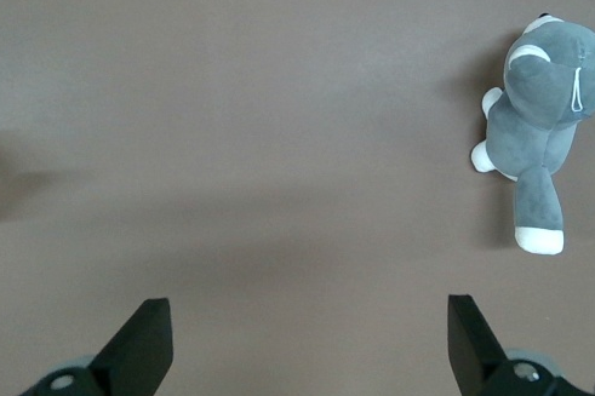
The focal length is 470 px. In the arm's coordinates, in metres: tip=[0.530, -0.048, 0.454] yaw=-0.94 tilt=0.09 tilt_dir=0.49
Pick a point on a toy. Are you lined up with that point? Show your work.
Toy: at (562, 70)
Going straight down, the gripper lands at: (325, 168)
Error right in the image ≈ 0.247 m
Error up in the image ≈ 0.112 m
Image right, in the arm's axes = (cos(yaw), sin(yaw)) = (cos(-0.94), sin(-0.94)) = (0.590, -0.808)
Image up, in the arm's axes = (-sin(yaw), cos(yaw)) = (0.808, 0.590)
Move = error right · image right + error up · image up = 0.247 · (0.590, -0.808) + 0.112 · (0.808, 0.590) = (0.236, -0.133) m
New position = tip + move = (0.530, -0.048) + (0.236, -0.133) = (0.766, -0.181) m
Distance to move = √(0.236² + (-0.133)²) = 0.271 m
Lined up (within 0.02 m)? 0.271 ≥ 0.02, so no
